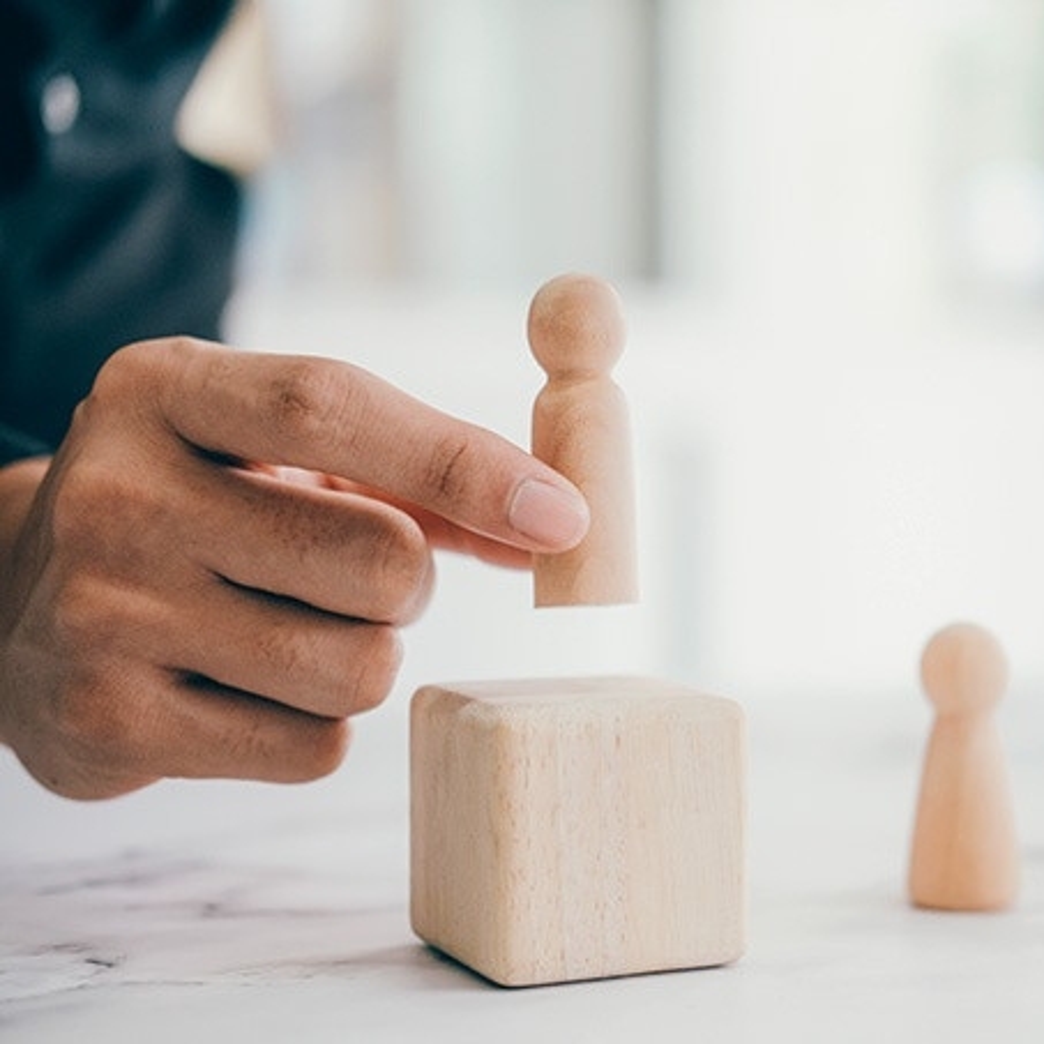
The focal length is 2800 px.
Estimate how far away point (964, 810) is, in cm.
56.9
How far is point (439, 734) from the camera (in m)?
0.525
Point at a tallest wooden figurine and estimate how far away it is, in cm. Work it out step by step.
Pixel: (584, 439)
Opposite edges: (572, 275), (595, 604)
Span in the image = √((595 − 572)² + (604 − 275)²) = 330 px
Actual span ≈ 6.2 cm
Depth = focal length × actual span / span in the image = 2800 × 6.2 / 330 = 52.6 cm
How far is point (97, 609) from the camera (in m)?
0.545
